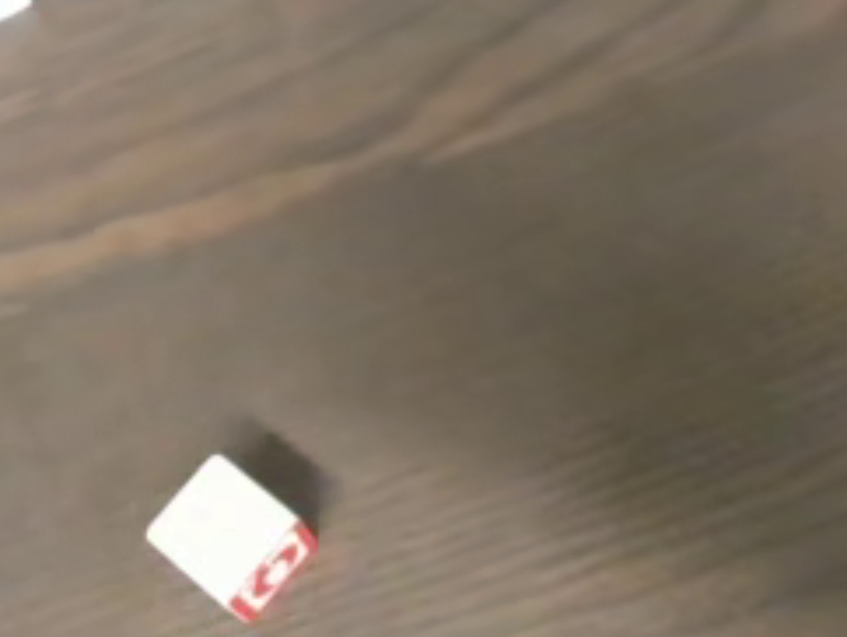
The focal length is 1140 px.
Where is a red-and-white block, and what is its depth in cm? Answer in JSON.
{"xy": [229, 533], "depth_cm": 30.0}
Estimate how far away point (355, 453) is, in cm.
33.3
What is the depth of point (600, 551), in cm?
31.0
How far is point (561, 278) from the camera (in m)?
0.342
